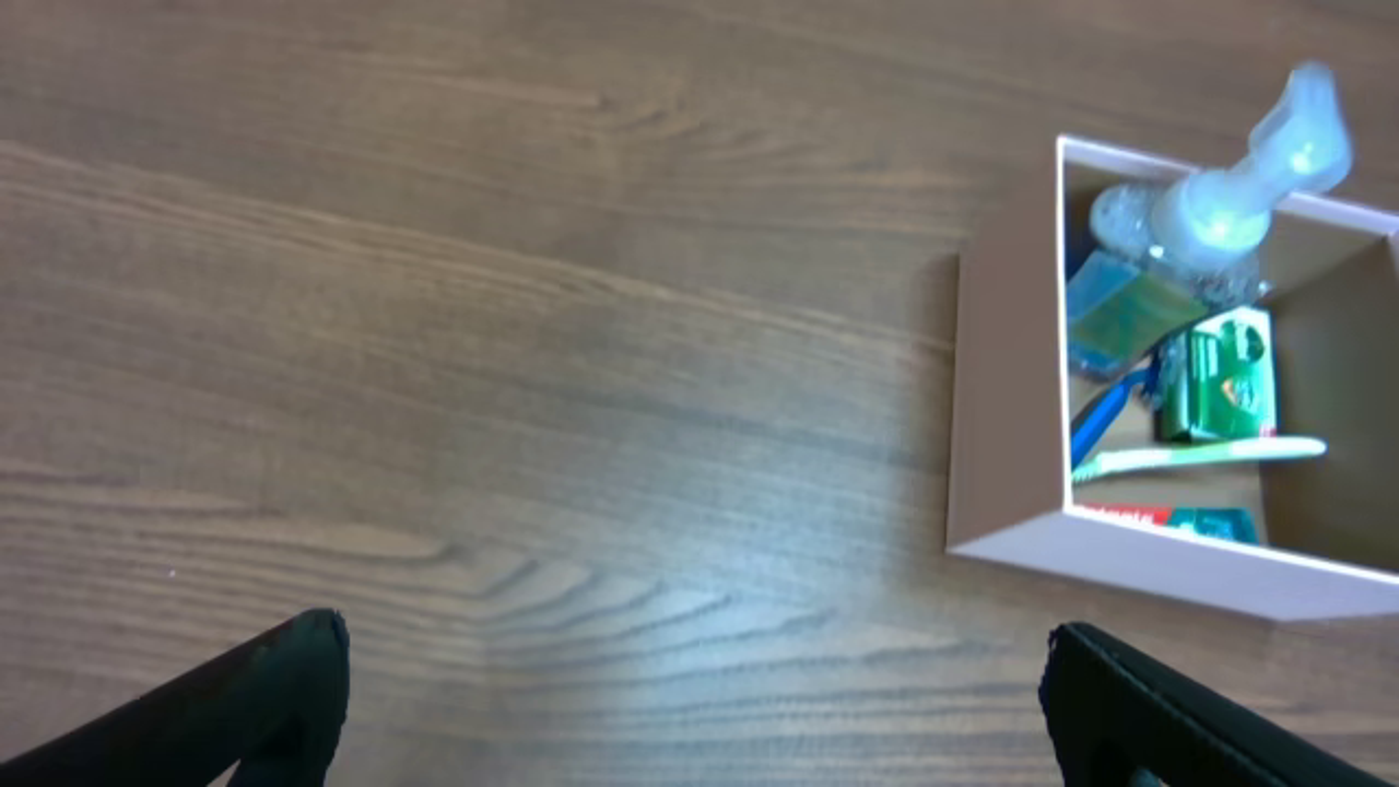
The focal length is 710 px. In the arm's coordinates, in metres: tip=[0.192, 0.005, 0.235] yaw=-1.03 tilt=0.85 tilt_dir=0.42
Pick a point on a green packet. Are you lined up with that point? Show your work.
Green packet: pixel (1220, 394)
Where the gripper would land if lowered straight down: (621, 668)
Gap right in the picture ≈ 0.315 m
Gap up in the picture ≈ 0.141 m
Picture right, in the arm's axes = (cos(yaw), sin(yaw)) = (cos(-1.03), sin(-1.03)) = (0.515, -0.857)
Picture up, in the arm's axes = (-sin(yaw), cos(yaw)) = (0.857, 0.515)
Move = gap right × picture right + gap up × picture up = 0.315 × (0.515, -0.857) + 0.141 × (0.857, 0.515) = (0.283, -0.197) m
New position = tip + move = (0.192, 0.005) + (0.283, -0.197) = (0.475, -0.192) m
Distance to move = √(0.283² + (-0.197)²) = 0.345 m
Lined up (within 0.02 m)? 0.345 ≥ 0.02, so no
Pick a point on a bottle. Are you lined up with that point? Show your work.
Bottle: pixel (1168, 272)
Where the gripper would land if lowered straight down: (621, 668)
Gap right in the picture ≈ 0.232 m
Gap up in the picture ≈ 0.166 m
Picture right, in the arm's axes = (cos(yaw), sin(yaw)) = (cos(-1.03), sin(-1.03)) = (0.515, -0.857)
Picture up, in the arm's axes = (-sin(yaw), cos(yaw)) = (0.857, 0.515)
Move = gap right × picture right + gap up × picture up = 0.232 × (0.515, -0.857) + 0.166 × (0.857, 0.515) = (0.262, -0.113) m
New position = tip + move = (0.192, 0.005) + (0.262, -0.113) = (0.454, -0.108) m
Distance to move = √(0.262² + (-0.113)²) = 0.285 m
Lined up (within 0.02 m)? 0.285 ≥ 0.02, so no
